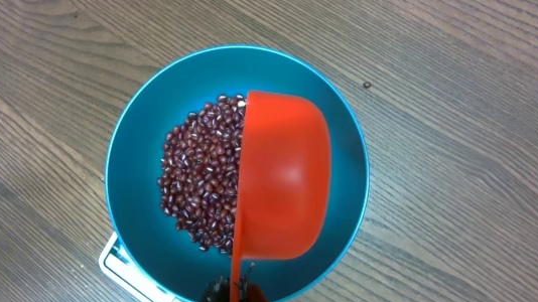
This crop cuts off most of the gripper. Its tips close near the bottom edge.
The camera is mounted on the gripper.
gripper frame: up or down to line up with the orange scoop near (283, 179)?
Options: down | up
up
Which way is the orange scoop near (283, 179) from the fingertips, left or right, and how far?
Right: 12 millimeters.
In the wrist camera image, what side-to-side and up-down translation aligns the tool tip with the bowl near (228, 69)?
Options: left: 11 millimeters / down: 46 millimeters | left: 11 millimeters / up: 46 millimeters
left: 11 millimeters / up: 46 millimeters
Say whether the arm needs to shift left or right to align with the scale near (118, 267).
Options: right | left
left
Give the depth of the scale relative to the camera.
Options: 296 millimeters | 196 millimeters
296 millimeters
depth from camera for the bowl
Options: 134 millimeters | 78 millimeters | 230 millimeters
230 millimeters
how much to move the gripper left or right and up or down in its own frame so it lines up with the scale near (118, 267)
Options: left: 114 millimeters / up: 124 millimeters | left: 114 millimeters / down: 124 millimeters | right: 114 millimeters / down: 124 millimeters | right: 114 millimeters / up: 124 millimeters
left: 114 millimeters / down: 124 millimeters
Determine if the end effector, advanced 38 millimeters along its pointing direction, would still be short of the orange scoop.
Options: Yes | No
No
